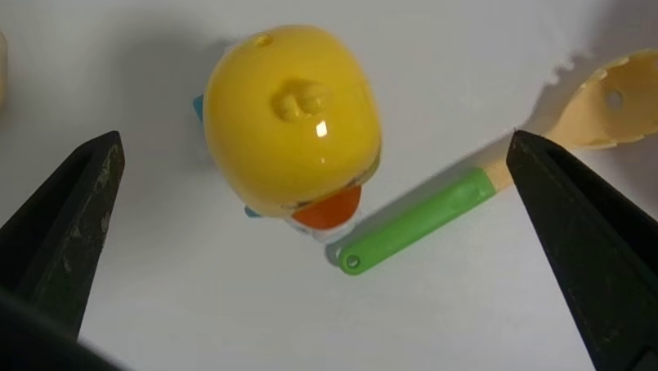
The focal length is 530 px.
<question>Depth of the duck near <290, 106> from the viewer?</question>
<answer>12.5 centimetres</answer>
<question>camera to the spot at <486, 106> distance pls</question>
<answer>26.1 centimetres</answer>
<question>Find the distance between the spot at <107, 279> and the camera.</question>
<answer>24.1 centimetres</answer>
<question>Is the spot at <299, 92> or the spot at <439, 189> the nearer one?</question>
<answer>The spot at <299, 92></answer>
